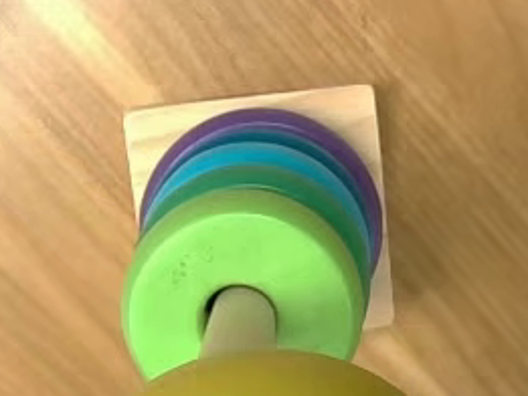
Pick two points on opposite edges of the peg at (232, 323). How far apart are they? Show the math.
True size ≈ 1.4 cm
Endpoints: (207, 323), (276, 323)
Size in pixels = 276 − 207 = 69 px
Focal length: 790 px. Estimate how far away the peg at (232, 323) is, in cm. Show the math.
Depth = focal length × true size / size in pixels = 790 × 1.4 / 69 = 16.0 cm
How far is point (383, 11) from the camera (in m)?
0.271
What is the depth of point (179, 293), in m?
0.165
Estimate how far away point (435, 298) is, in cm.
28.9
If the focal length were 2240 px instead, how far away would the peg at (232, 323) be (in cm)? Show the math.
Depth = focal length × true size / size in pixels = 2240 × 1.4 / 69 = 45.4 cm
